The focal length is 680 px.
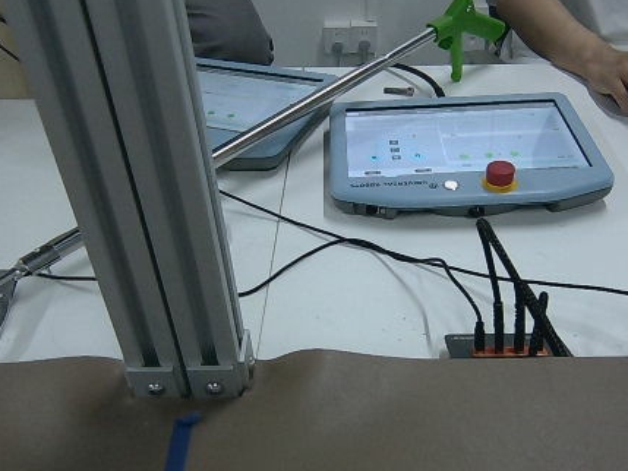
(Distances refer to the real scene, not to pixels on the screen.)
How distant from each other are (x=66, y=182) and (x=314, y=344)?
0.995 feet

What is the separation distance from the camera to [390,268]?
2.108ft

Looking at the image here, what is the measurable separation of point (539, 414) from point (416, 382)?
7.2 centimetres

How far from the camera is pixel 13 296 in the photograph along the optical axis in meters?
0.646

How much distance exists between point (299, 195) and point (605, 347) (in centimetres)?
36.3

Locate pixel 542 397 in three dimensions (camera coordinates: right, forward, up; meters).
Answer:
(0.131, 0.374, -0.093)

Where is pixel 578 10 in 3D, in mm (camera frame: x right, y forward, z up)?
(505, 1272, 429)

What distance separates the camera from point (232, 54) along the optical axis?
42.35 inches

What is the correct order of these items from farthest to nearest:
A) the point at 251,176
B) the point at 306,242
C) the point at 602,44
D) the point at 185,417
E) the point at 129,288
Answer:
the point at 602,44 > the point at 251,176 > the point at 306,242 > the point at 185,417 > the point at 129,288

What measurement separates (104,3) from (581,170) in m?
0.569

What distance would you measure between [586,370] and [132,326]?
260 millimetres

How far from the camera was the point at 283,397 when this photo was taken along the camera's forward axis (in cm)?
38.5

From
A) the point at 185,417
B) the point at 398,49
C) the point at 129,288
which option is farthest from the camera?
the point at 398,49

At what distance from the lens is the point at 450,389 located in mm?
384

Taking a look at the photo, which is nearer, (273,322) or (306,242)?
(273,322)

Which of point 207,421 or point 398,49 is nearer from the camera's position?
point 207,421

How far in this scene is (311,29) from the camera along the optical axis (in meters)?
2.296

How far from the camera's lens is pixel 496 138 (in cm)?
77.3

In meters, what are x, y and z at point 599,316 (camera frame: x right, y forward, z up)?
(0.249, 0.569, -0.071)

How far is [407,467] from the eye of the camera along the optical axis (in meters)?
0.345

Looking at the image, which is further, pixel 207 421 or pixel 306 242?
pixel 306 242

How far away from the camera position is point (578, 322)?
56.6 centimetres

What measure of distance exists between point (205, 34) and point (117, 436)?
2.705 ft
